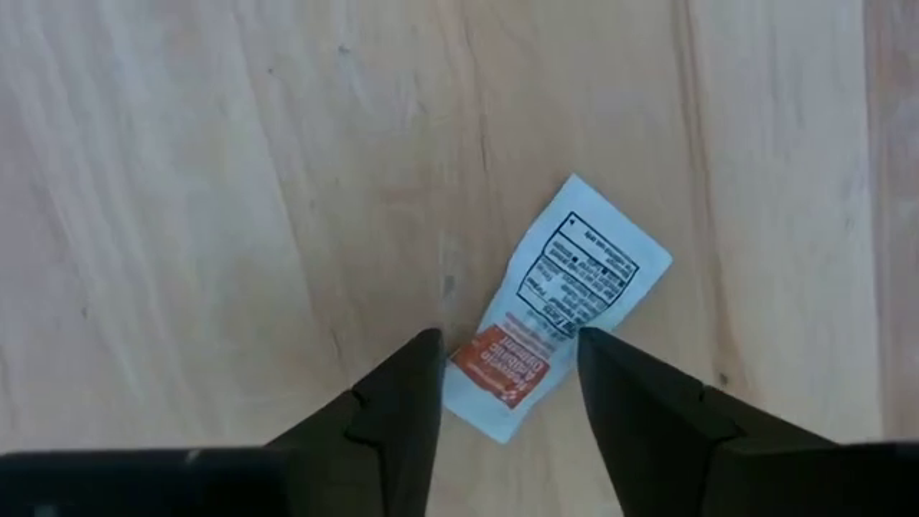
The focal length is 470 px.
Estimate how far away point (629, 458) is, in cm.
7.9
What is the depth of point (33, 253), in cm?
9.4
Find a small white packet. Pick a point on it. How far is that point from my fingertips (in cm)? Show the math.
Where the fingertips would meet: pixel (506, 344), depth ≈ 11.0 cm
Small white packet: pixel (589, 264), depth ≈ 10.6 cm
Forward = object depth - fingertip depth = 10.6 - 11.0 = -0.4 cm
Right of the fingertips ≈ 1.9 cm
Down from the fingertips ≈ -1.9 cm
Total distance = √(forward² + right² + down²) = √((-0.4)² + 1.9² + (-1.9)²) = 2.7 cm
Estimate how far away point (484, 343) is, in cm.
10.7
